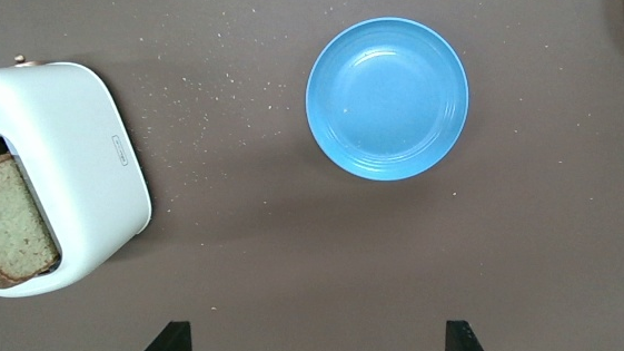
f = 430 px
Question: The blue plate seen at (386, 89) is the destination. Which way should the bread be pushed: left or right?
Answer: right

Question: Tell me whether the bread needs to go down or up in the image to reach the blue plate seen at (386, 89).
Answer: up

Question: Moving the gripper 200 mm ahead, are its fingertips carried past the blue plate seen at (386, 89)? True or false?
Answer: false

